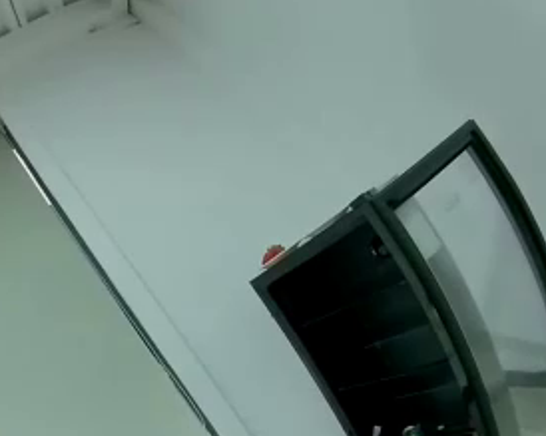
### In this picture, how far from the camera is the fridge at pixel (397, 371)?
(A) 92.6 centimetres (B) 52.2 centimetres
A

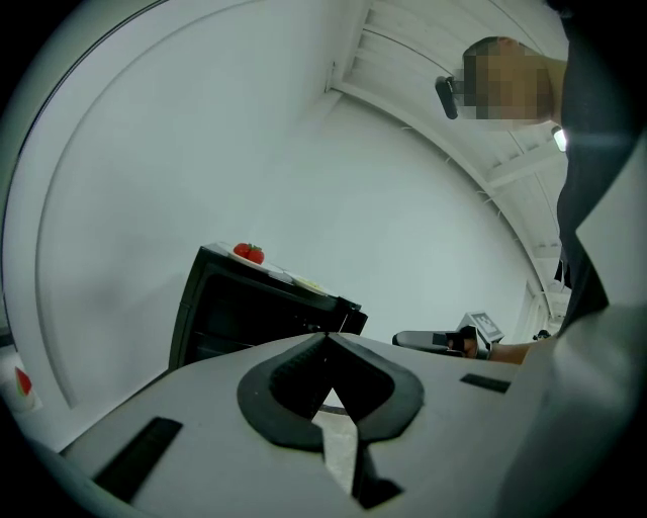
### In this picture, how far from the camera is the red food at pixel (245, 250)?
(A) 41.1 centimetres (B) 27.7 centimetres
B

